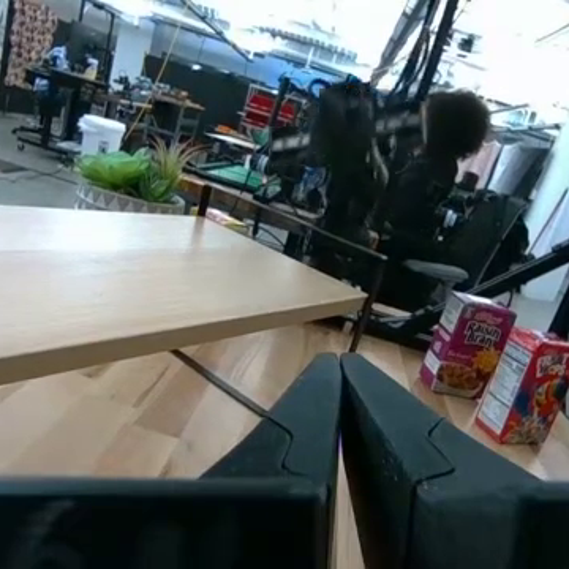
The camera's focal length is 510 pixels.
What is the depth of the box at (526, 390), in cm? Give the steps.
Real size: about 12.7 cm
Edge pixels: (504, 442), (550, 336)
Apparent size = sqrt((550 - 504)^2 + (442 - 336)^2) = 116 px
Depth = focal length * real size / apparent size = 510 * 12.7 / 116 = 55.8 cm
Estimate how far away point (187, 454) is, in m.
0.393
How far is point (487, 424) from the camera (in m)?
0.572
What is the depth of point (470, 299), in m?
0.613
